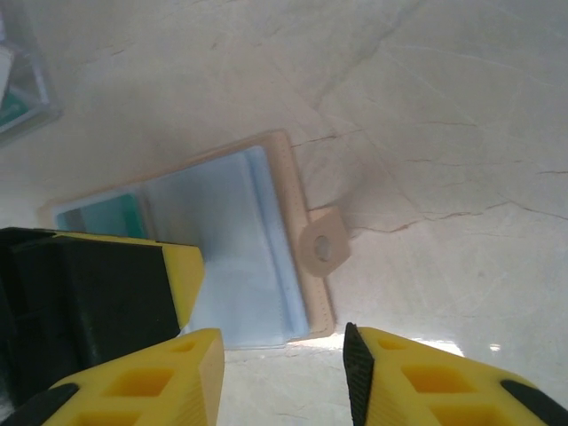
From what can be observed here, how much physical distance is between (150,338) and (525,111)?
17.7 centimetres

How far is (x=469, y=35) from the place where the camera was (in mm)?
147

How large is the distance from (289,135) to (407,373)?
0.12 m

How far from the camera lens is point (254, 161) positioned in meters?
0.18

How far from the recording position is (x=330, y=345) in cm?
17.8

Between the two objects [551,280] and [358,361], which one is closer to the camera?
[358,361]

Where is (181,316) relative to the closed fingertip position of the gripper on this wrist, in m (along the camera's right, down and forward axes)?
(-0.041, 0.006, 0.047)

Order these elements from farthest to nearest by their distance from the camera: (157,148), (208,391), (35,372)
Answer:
(157,148)
(35,372)
(208,391)

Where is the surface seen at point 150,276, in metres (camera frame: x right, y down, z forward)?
(-0.049, 0.023, 0.131)

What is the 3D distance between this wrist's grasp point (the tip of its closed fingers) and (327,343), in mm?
94

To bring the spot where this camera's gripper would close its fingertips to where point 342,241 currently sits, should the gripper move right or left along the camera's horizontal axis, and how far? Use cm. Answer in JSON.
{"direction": "right", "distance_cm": 2.9}

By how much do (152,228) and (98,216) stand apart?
35 mm

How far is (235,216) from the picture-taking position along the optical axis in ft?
0.58

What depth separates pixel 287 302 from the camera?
0.18 metres

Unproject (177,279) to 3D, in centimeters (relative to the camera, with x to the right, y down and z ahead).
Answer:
(-4.1, 2.6, 13.9)

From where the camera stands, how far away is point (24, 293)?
0.347ft

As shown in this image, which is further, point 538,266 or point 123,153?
point 123,153

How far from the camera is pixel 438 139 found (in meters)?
0.15

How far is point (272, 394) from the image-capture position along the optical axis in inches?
7.44

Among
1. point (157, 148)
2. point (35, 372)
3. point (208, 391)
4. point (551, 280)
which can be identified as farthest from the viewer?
point (157, 148)

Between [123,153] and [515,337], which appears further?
[123,153]

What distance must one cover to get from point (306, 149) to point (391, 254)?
0.212ft

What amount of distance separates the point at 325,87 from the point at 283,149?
0.115 feet

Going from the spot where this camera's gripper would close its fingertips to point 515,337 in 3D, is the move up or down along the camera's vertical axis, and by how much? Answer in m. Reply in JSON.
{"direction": "down", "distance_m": 0.021}

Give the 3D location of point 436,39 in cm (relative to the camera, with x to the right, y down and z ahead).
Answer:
(6.8, -7.6, 15.0)

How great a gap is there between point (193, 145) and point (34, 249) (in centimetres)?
9.4

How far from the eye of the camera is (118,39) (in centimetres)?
18.7
